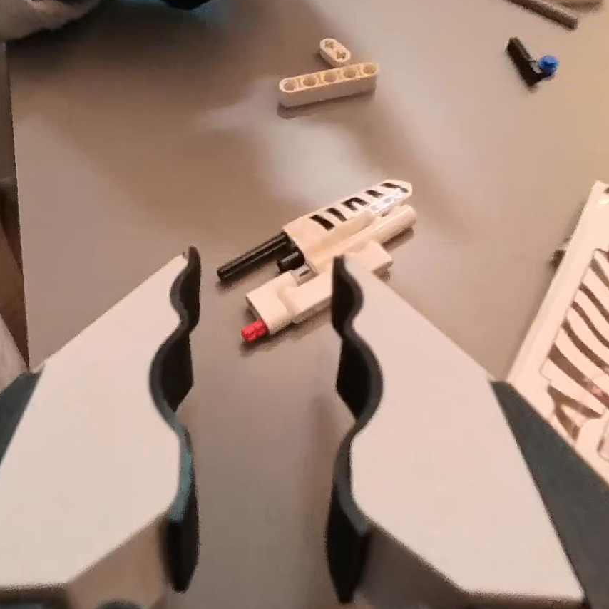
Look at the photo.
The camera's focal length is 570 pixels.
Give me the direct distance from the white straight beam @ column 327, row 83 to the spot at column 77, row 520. 19.3 centimetres.
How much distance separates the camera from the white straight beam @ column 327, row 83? 22.2 centimetres.
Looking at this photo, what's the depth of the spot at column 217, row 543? 15.3 centimetres.
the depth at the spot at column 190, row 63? 23.6 centimetres.
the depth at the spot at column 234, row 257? 19.4 centimetres.
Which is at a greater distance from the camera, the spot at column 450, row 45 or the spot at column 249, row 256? The spot at column 450, row 45.
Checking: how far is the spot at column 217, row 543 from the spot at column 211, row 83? 17.4 centimetres.
